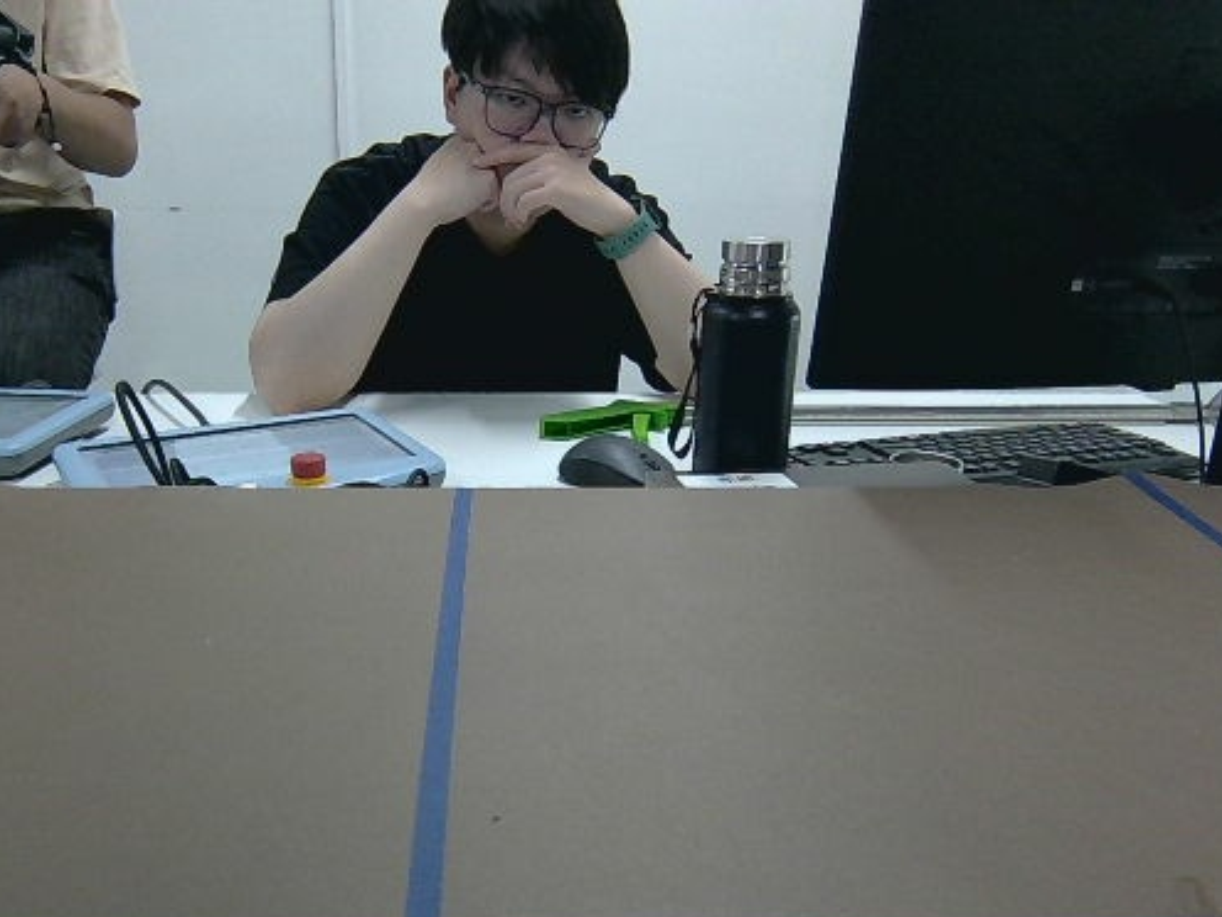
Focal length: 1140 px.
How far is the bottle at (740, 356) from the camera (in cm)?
80.9
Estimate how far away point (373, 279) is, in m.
1.177
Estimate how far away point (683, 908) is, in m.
0.323
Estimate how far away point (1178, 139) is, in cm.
72.9
